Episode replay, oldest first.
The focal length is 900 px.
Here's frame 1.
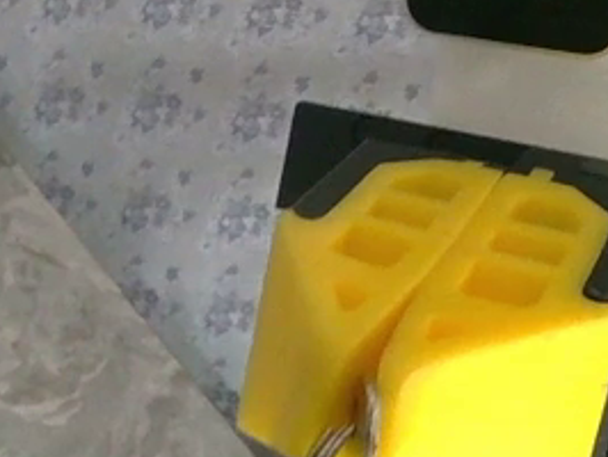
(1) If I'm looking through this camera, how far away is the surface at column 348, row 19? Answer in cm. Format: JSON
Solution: {"result_cm": 69.0}
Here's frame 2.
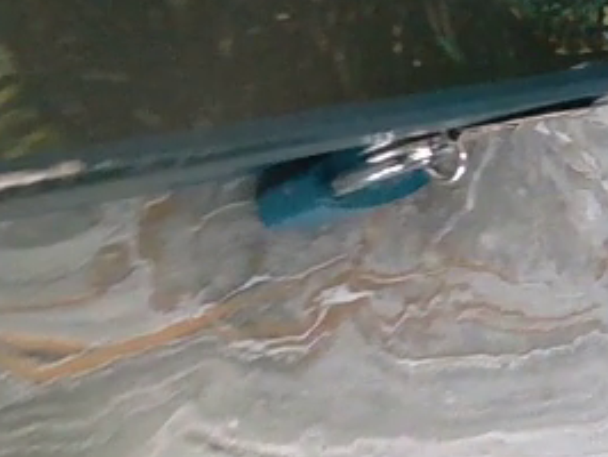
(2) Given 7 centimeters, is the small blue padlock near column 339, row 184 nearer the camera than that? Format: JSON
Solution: {"result": false}
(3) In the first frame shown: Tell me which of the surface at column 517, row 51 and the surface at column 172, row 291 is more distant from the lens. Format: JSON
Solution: {"result": "surface at column 172, row 291"}
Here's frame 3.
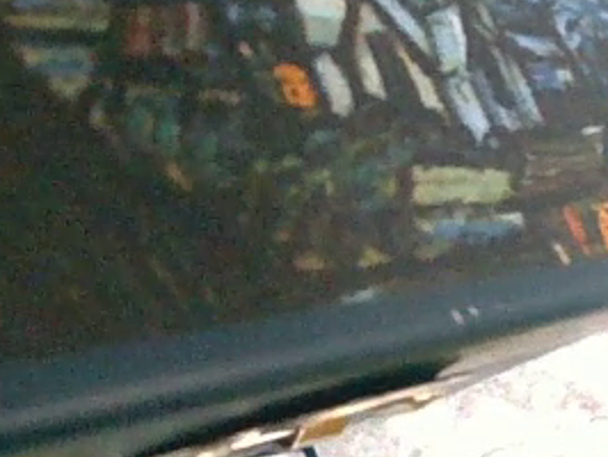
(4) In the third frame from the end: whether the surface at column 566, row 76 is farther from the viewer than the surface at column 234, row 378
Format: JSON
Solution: {"result": false}
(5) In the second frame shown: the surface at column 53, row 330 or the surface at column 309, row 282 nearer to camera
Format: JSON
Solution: {"result": "surface at column 53, row 330"}
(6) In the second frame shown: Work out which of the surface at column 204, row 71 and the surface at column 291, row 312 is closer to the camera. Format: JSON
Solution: {"result": "surface at column 204, row 71"}
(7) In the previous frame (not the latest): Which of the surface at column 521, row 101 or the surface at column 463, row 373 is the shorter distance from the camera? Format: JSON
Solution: {"result": "surface at column 521, row 101"}
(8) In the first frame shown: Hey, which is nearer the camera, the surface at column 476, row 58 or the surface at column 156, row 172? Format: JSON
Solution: {"result": "surface at column 476, row 58"}
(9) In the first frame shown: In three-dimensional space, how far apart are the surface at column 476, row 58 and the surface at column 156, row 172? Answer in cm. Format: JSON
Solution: {"result_cm": 59.6}
